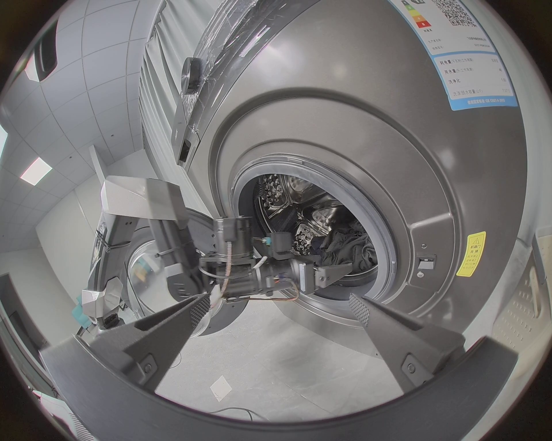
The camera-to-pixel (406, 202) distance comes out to 10.7 cm.
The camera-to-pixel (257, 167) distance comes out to 19.9 cm.
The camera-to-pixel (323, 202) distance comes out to 54.1 cm.
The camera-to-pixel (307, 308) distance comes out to 38.2 cm.
